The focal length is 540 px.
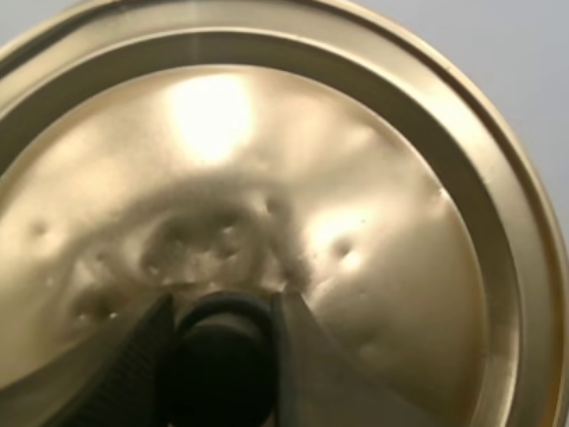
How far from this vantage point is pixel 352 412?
71 mm

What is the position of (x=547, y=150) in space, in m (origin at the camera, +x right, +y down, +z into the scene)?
(0.137, -0.033, 0.280)

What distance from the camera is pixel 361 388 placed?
80mm

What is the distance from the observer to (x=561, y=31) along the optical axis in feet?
0.936

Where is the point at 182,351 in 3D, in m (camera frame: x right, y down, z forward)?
(-0.021, 0.029, 0.115)

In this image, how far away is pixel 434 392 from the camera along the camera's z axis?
0.144m

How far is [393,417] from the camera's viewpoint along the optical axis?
71 mm

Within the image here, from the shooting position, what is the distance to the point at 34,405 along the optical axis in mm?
75

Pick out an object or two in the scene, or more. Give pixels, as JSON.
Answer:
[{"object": "gold lid", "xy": [209, 156]}]

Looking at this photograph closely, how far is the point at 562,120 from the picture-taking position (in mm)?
282

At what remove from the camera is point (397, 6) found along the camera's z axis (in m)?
0.283
